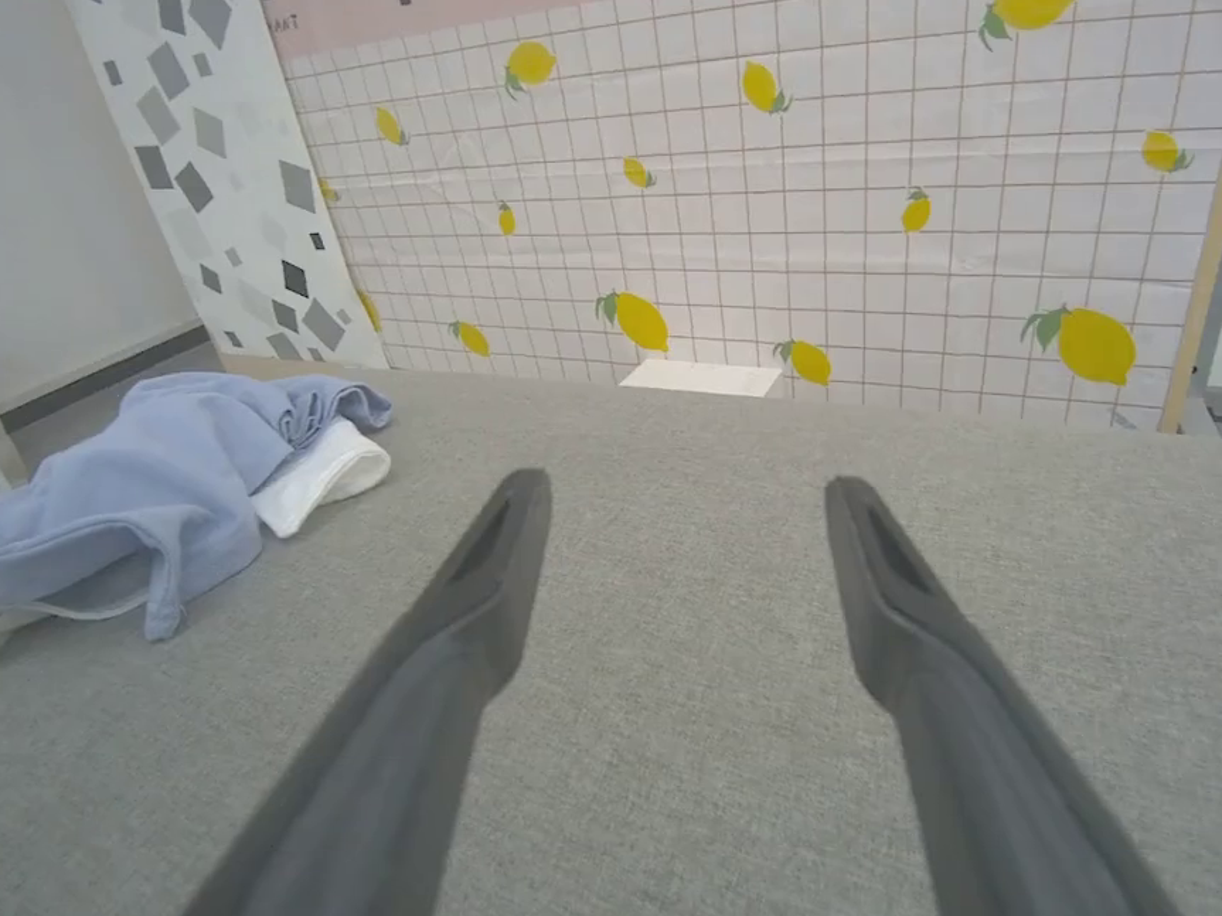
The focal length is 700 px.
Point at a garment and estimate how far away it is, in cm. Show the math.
Location: (140, 494)
Edges: (97, 434), (217, 587)
Span in the image = √((217 − 97)² + (587 − 434)²) = 194 px
True span ≈ 9.2 cm
Depth = focal length × true span / span in the image = 700 × 9.2 / 194 = 33.2 cm
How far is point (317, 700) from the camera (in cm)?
24.8
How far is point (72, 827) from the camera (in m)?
0.214
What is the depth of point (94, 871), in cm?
20.1
